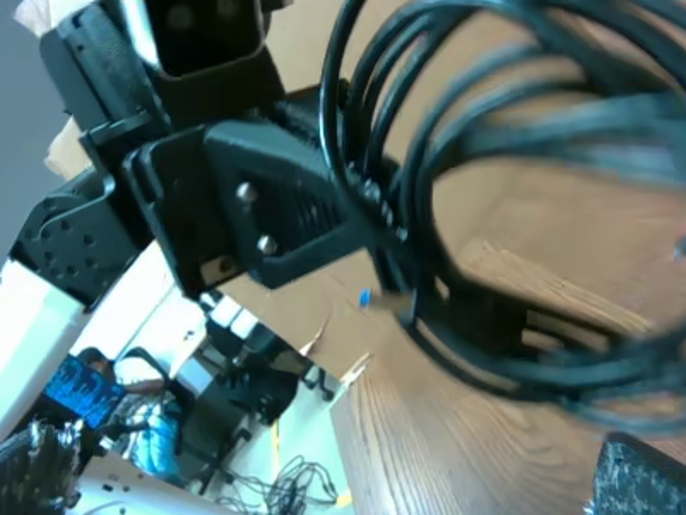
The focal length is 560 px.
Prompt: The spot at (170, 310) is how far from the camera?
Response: 3568 mm.

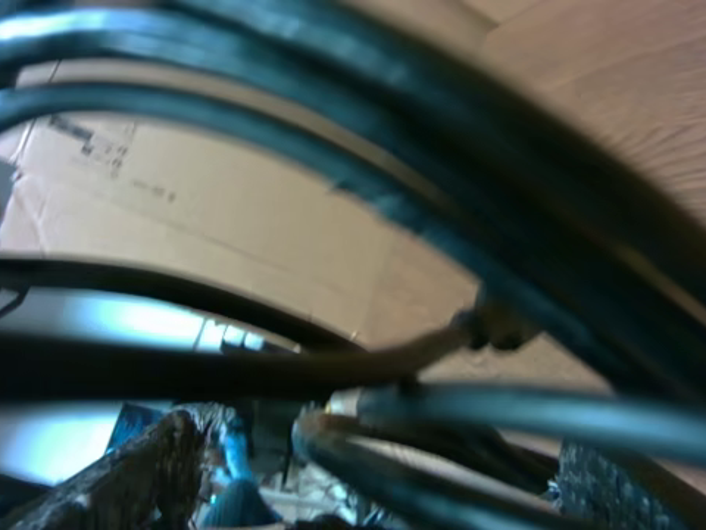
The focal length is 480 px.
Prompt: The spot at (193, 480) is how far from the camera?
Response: 87 mm.

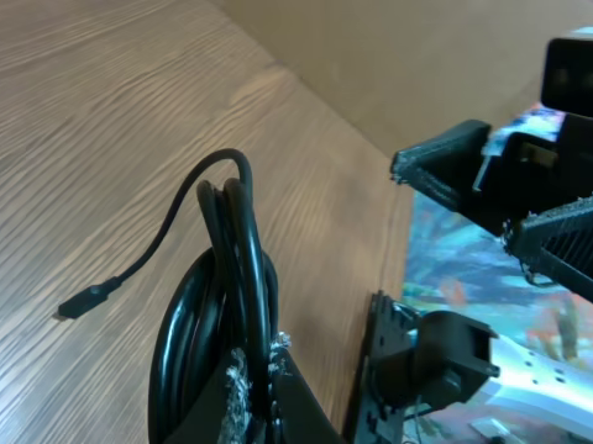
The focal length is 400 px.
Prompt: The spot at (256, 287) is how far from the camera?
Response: 93 mm.

